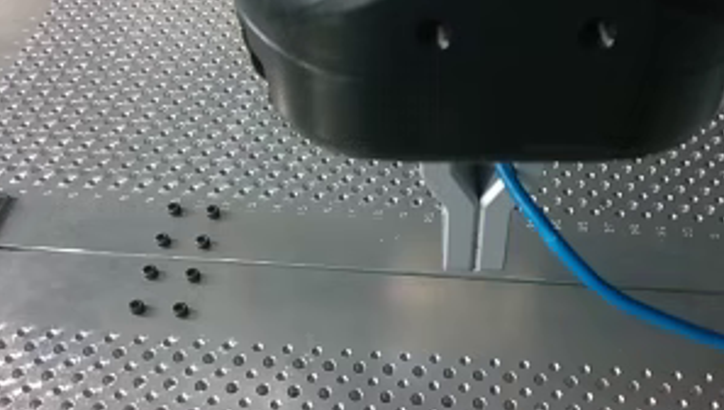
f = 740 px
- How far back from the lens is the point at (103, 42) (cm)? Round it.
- The point at (103, 42) sits about 73 cm away.
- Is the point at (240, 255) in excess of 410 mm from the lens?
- Yes.
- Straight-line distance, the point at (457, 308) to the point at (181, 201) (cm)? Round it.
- My estimate is 23 cm.
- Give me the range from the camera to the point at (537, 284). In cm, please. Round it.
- Maybe 53 cm.
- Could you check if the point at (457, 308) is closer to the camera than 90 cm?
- Yes.
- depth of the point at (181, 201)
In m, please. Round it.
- 0.59 m from the camera.
